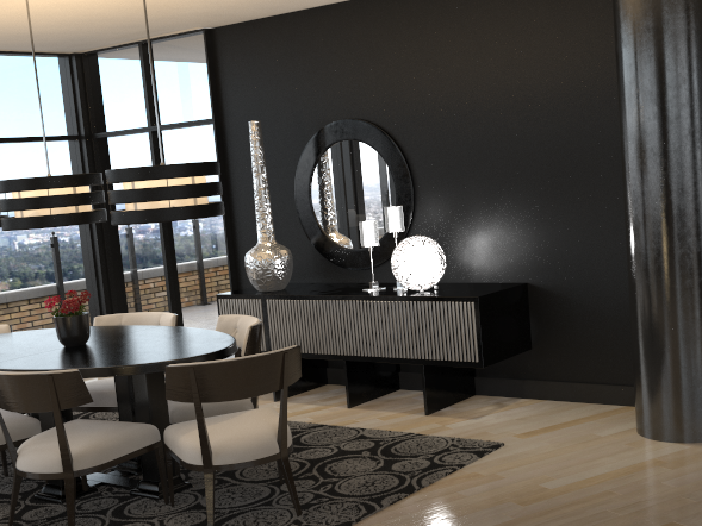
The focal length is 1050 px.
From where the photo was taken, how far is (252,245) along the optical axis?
323 inches

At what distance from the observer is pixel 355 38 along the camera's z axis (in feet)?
24.0

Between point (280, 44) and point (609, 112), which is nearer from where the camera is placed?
point (609, 112)

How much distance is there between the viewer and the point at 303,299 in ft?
23.4

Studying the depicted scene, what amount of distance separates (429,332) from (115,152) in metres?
3.80

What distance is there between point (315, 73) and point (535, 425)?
3.05 meters

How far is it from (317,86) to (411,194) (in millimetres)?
1116

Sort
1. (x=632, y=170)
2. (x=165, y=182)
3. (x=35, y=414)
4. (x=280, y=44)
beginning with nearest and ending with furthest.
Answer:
(x=165, y=182) < (x=632, y=170) < (x=35, y=414) < (x=280, y=44)

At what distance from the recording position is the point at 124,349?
5.44 metres

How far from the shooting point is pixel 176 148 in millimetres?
8574

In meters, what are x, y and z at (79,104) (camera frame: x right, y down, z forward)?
(-2.28, -1.34, 9.06)

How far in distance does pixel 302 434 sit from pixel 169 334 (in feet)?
3.61

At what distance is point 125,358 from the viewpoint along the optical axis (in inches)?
202

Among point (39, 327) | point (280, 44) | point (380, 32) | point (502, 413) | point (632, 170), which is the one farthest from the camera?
point (39, 327)

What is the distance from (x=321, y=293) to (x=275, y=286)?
50cm

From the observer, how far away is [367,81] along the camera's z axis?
7.31 m

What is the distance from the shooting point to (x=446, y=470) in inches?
210

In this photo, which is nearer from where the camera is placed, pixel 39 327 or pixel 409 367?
pixel 409 367

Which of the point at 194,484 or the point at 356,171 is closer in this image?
the point at 194,484

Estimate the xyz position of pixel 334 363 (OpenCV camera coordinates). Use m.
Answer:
(-0.12, 0.75, 7.83)

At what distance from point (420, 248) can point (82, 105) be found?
3864 millimetres

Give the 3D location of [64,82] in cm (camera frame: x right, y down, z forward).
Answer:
(-240, -152, 907)

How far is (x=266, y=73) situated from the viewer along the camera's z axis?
7.88m
